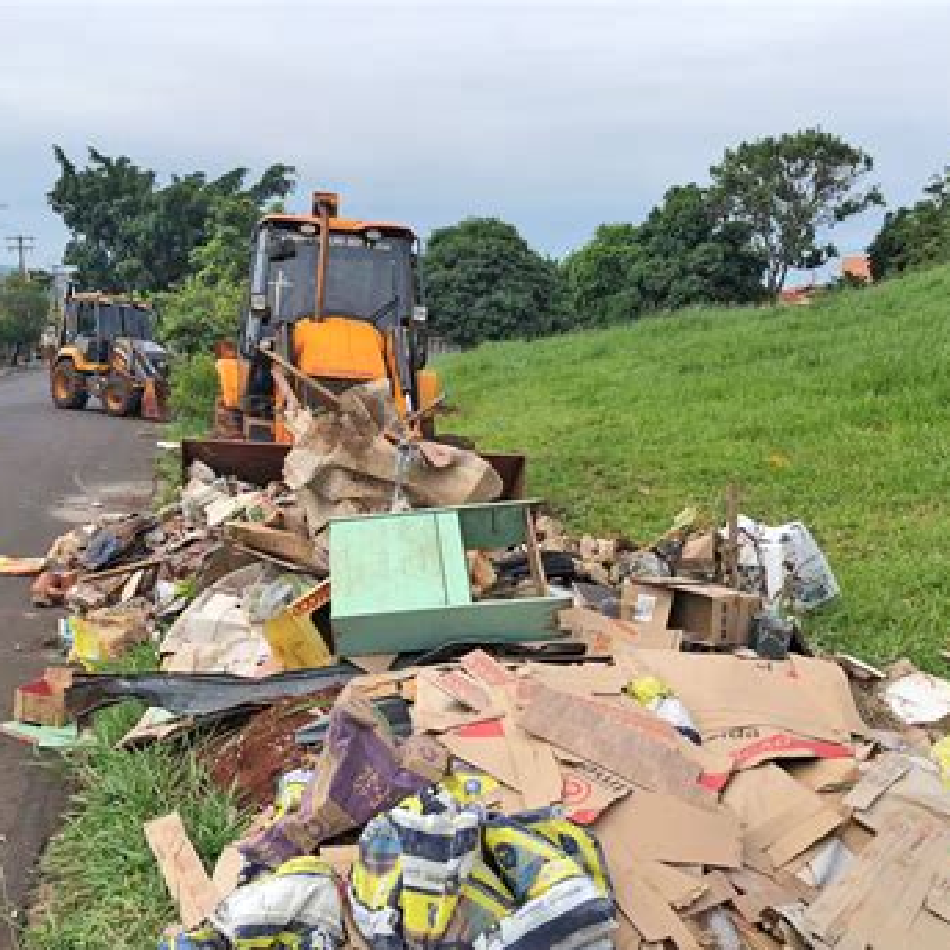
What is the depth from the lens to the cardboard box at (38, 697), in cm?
480.5
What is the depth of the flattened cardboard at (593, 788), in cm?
342.8
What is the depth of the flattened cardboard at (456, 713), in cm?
386.9
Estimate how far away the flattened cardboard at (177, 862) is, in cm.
332.0
